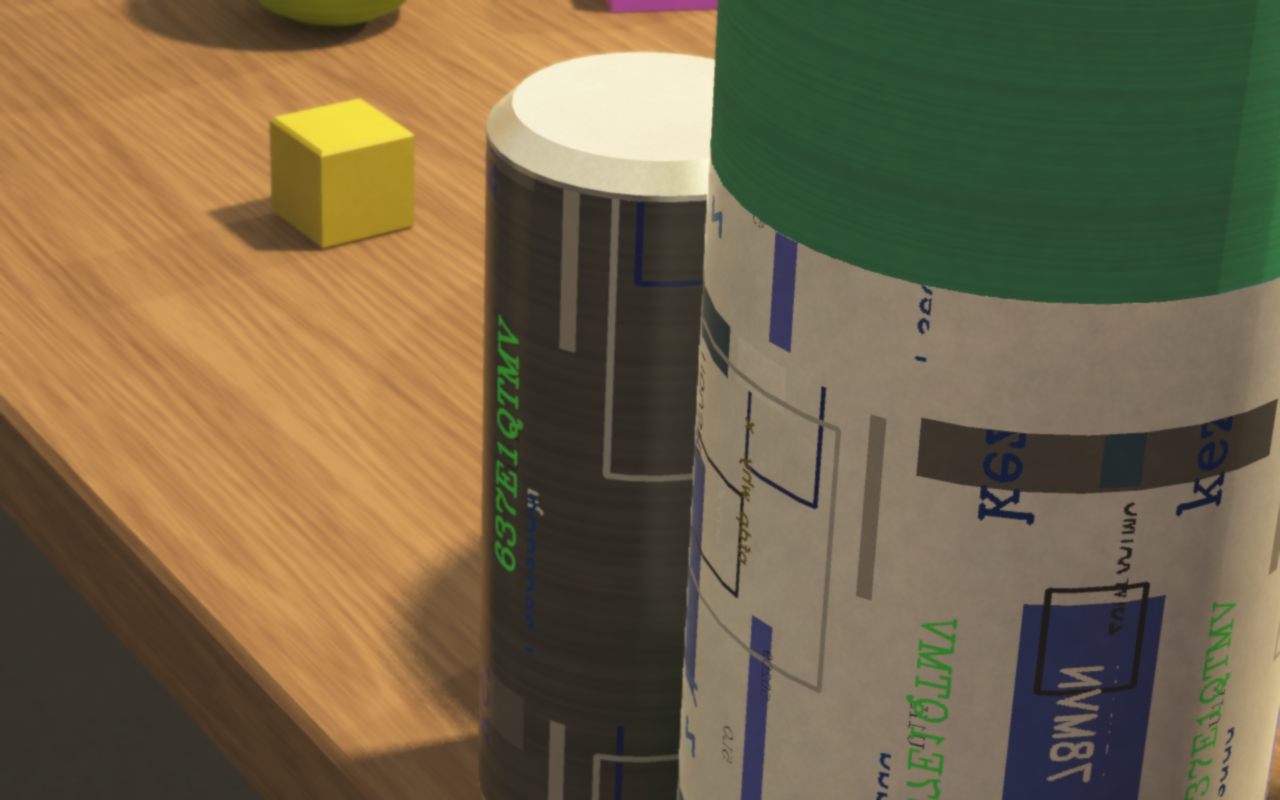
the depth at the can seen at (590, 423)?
0.477 metres
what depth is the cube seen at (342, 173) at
0.733 metres
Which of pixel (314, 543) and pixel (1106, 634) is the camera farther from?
Pixel (314, 543)
